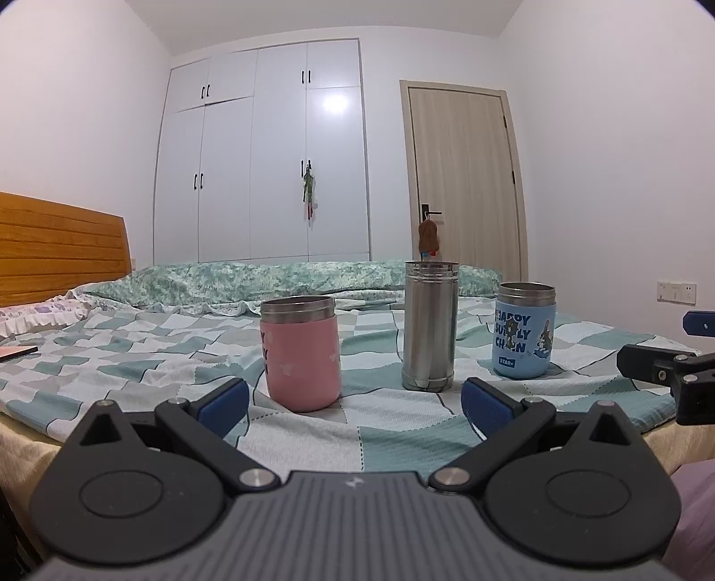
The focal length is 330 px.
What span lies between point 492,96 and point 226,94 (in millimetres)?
2223

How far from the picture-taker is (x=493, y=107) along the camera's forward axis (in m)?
2.29

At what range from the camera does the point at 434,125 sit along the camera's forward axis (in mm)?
2298

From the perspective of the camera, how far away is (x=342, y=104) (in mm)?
2275

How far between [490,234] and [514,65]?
5.021 ft

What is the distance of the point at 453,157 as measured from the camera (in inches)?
91.37

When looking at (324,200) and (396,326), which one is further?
(324,200)

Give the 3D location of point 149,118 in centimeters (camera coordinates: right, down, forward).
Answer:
(-170.2, -147.9, 206.8)

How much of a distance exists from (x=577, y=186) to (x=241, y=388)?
2.25m

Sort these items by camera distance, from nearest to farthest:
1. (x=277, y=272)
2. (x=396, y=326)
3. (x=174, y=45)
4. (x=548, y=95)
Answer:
(x=396, y=326) < (x=277, y=272) < (x=548, y=95) < (x=174, y=45)

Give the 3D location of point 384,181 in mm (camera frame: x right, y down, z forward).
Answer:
(203, -852, 2328)

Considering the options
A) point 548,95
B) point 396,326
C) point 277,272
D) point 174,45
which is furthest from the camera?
point 174,45

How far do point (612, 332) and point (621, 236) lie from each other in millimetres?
1379

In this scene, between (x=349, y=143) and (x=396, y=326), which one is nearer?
(x=396, y=326)

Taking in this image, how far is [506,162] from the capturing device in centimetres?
232.7

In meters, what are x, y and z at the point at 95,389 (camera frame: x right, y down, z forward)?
(-0.338, 0.118, 0.324)

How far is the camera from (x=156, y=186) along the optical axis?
2299 millimetres

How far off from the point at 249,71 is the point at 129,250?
173.9 cm

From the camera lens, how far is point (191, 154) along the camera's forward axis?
7.497ft

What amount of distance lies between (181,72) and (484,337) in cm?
322.5

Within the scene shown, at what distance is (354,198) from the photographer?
2333mm

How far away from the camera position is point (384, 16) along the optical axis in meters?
2.08

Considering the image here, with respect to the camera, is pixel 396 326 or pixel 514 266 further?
pixel 514 266
